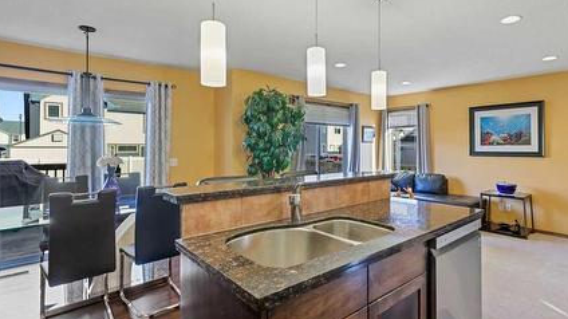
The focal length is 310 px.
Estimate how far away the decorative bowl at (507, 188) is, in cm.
484.0
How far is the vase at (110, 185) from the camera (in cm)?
303.9
